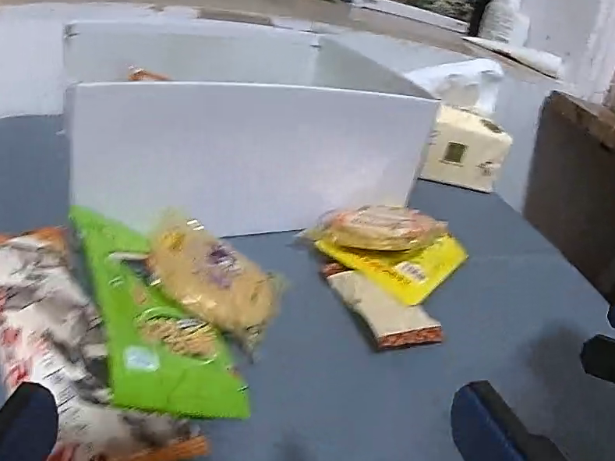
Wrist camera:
**With the gripper camera view in mind, would the round cracker pack be narrower than 5 cm? (yes/no)**
No

**Picture-wise, is the green packet at column 158, row 331 up or down from the white box at column 244, row 151?**
down

**I need the yellow packet at column 400, row 264 at the round cracker pack. Do I move it left or right in the picture?**
left

**With the green packet at column 158, row 331 as the goal, is the required motion of the long white-and-orange packet at column 49, row 338 to the left or to the right in the image?**
right

**If the yellow packet at column 400, row 264 had to go to where the beige packet at column 384, row 319 is, what would the move be in the camera's left/right, up/down and forward/back directions? (in cm) Use signs: + is right and down and forward.**
-2.1, 3.3, -3.5

**Seen from the camera, does the white box at column 244, row 151 have to move closer or farther to get over to the long white-and-orange packet at column 49, row 338?**
closer

